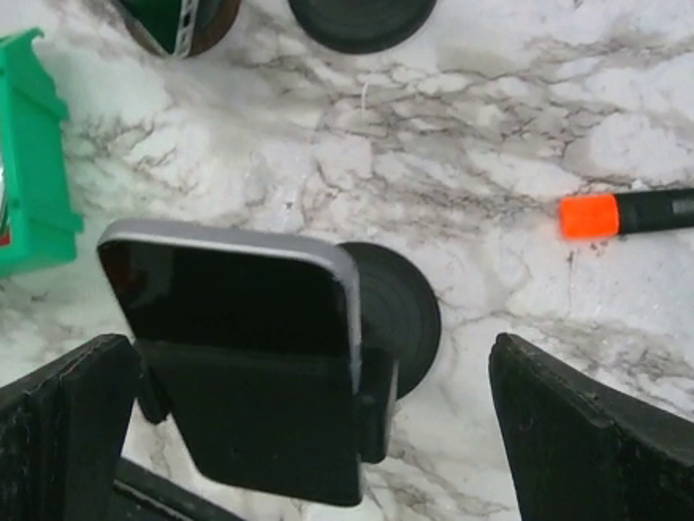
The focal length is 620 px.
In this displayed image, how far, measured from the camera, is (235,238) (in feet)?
0.500

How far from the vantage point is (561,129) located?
424 mm

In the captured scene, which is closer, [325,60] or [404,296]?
[404,296]

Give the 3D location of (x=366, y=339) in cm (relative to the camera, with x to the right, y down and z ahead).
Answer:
(1.3, 5.2, 40.9)

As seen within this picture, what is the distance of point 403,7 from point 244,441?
0.329 metres

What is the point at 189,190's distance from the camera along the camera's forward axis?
1.481 ft

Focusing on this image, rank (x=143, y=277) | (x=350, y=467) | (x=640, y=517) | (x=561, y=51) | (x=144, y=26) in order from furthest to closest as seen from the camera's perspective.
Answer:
(x=561, y=51)
(x=144, y=26)
(x=350, y=467)
(x=143, y=277)
(x=640, y=517)

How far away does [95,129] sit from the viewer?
46.7 centimetres

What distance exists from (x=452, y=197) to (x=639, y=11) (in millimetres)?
180

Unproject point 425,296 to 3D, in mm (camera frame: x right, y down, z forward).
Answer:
(51, 24, 409)

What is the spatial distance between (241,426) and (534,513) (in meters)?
0.122

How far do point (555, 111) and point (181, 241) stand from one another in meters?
0.342

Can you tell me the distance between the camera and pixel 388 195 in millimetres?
433

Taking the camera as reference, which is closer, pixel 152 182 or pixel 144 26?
pixel 144 26

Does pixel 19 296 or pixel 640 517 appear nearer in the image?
pixel 640 517

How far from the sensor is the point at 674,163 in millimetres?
412

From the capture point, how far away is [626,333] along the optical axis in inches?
15.88

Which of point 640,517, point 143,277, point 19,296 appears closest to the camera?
point 640,517

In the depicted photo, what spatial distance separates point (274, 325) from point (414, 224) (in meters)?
0.271

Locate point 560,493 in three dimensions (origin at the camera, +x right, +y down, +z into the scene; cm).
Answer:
(3.6, 3.9, 10.4)

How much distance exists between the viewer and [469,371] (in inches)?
16.23

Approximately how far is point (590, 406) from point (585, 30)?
0.400 meters

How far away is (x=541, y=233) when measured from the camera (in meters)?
0.417
